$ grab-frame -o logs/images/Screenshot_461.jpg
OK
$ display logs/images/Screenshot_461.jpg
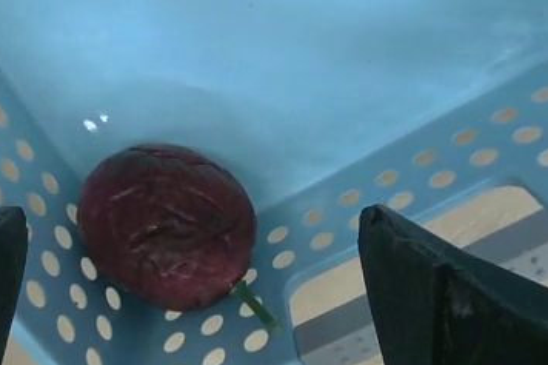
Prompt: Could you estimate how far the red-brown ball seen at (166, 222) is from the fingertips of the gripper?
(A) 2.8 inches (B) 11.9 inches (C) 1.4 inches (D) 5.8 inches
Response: C

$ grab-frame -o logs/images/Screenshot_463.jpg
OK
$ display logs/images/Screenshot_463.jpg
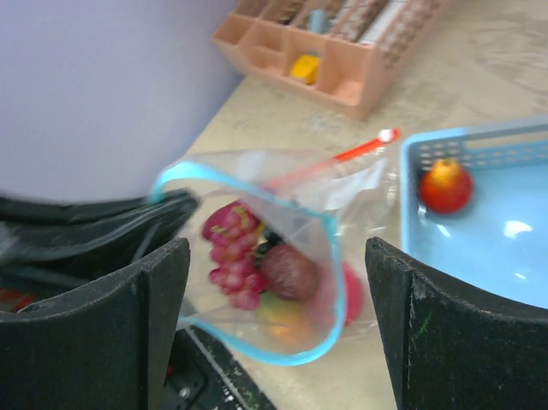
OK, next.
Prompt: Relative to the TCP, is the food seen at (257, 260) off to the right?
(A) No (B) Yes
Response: A

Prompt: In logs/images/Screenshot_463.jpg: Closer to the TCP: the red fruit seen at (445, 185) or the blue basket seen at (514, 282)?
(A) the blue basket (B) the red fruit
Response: B

